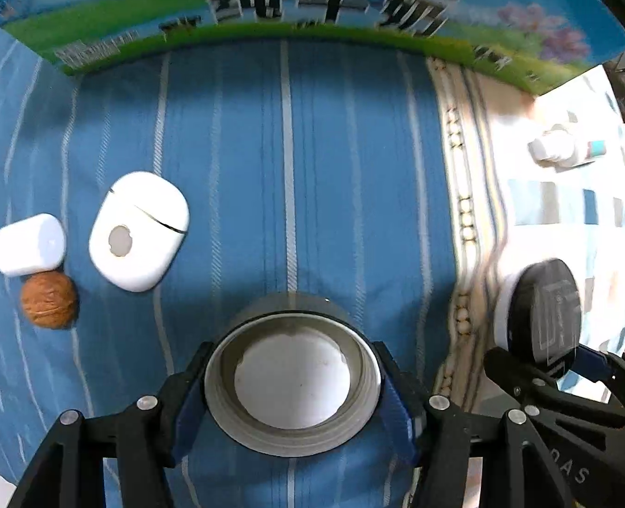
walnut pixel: 49,299
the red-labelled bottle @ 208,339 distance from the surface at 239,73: Not found
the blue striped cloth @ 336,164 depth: 16.0 cm
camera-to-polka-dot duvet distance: Not in view
